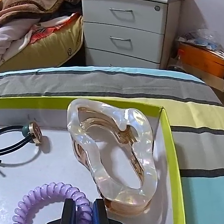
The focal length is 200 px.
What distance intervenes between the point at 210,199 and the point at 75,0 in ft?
3.297

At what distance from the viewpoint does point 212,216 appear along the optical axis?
4.70 inches

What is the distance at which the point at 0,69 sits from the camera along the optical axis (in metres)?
0.616

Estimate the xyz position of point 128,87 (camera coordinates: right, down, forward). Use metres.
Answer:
(0.020, -0.030, 0.241)

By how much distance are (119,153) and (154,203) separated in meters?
0.051

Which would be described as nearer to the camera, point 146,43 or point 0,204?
point 0,204

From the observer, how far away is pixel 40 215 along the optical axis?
0.365 ft

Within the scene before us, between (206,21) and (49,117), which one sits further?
(206,21)

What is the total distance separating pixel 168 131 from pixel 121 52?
821mm

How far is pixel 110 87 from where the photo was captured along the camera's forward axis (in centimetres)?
23.7

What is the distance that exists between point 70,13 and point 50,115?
0.944 m

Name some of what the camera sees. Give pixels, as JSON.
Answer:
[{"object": "purple spiral hair tie", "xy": [48, 206]}]

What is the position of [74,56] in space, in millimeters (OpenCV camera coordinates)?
(-186, -301, 1008)

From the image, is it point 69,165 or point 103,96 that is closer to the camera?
point 69,165

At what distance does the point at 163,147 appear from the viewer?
14.4 cm

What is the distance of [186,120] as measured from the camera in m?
0.200

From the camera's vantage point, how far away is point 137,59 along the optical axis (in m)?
0.891

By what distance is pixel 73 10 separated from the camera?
93.2cm
